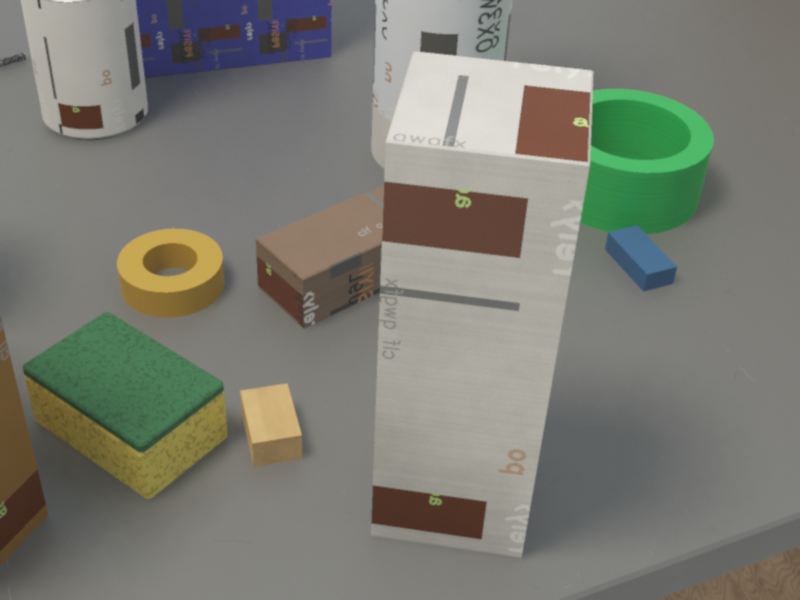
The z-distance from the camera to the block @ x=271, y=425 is 57 cm.
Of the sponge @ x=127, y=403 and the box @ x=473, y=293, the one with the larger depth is the sponge.
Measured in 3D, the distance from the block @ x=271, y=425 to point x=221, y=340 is 9 cm.
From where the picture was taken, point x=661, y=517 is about 56 cm away.
